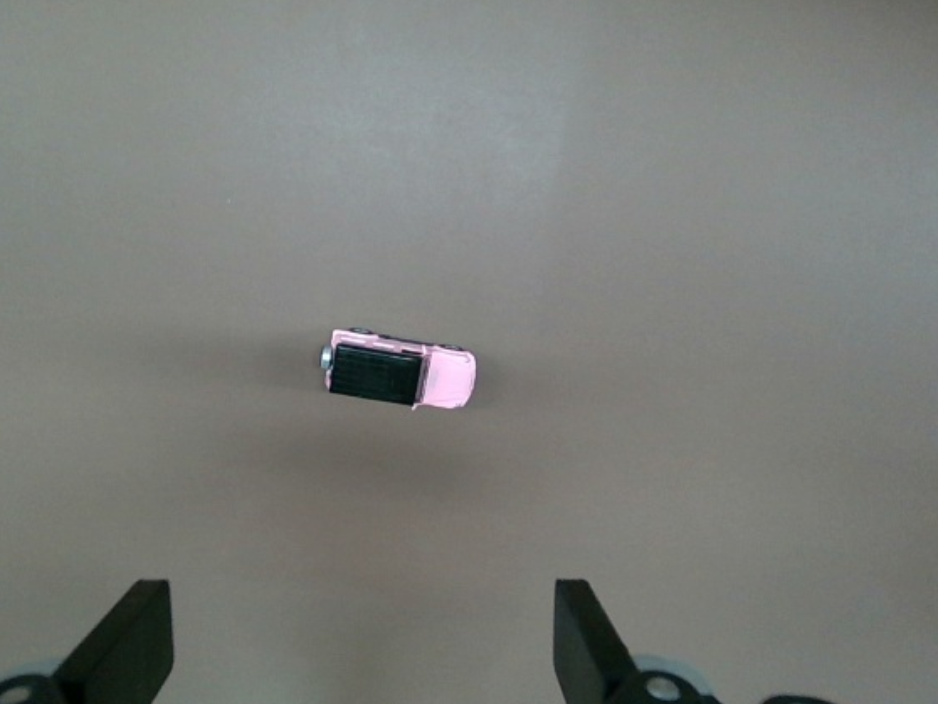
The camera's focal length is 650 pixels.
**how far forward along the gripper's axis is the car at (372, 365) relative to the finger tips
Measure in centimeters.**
36.4 cm

